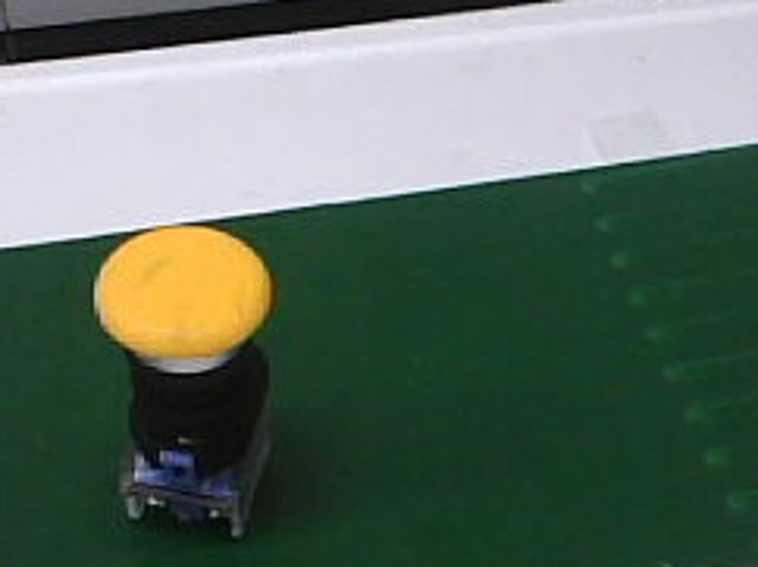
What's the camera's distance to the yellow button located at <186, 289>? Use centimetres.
32.3 centimetres.

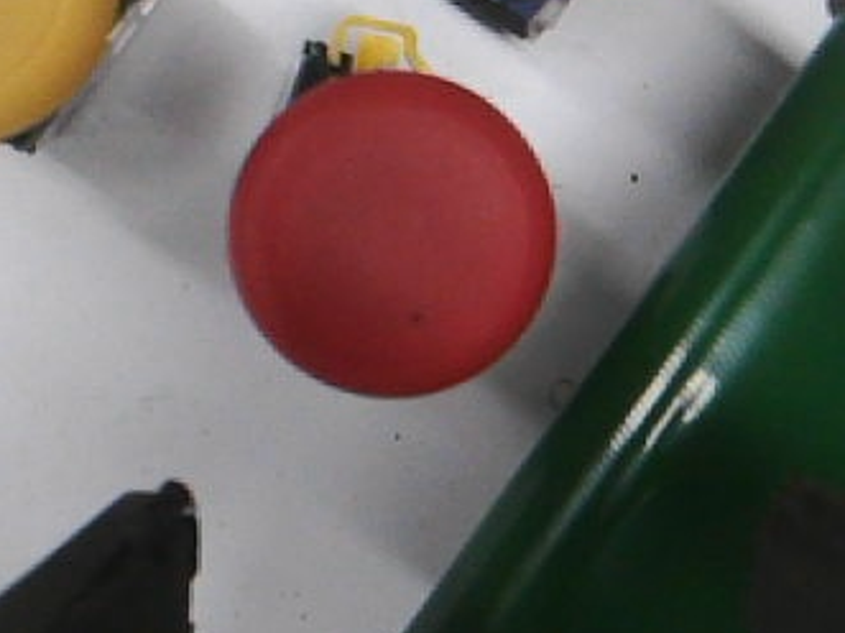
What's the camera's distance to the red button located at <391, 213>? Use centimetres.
14.3 centimetres.

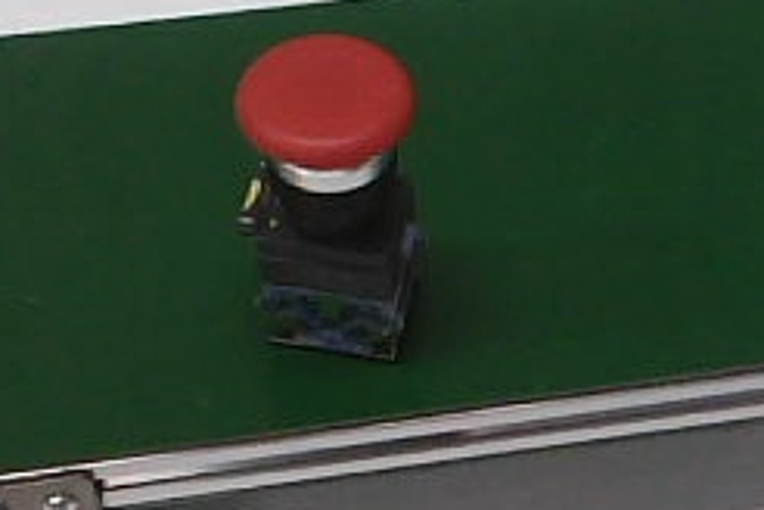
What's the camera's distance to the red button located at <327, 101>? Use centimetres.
31.8 centimetres.

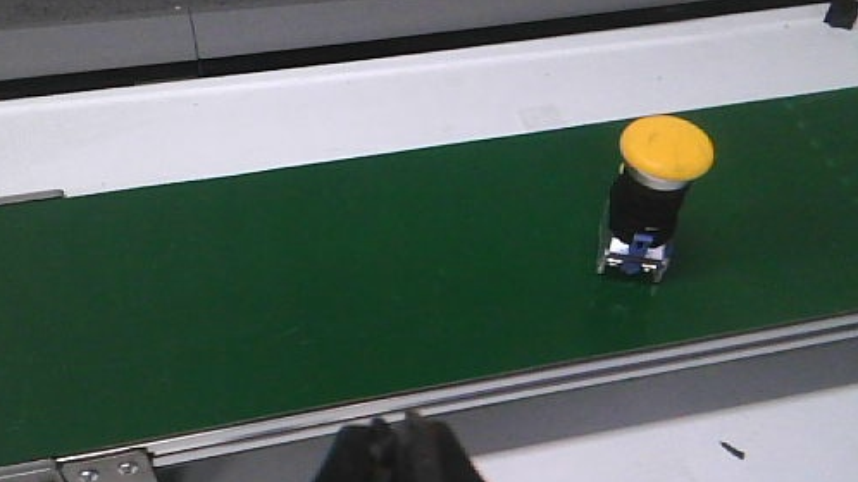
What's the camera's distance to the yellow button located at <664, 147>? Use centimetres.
34.7 centimetres.

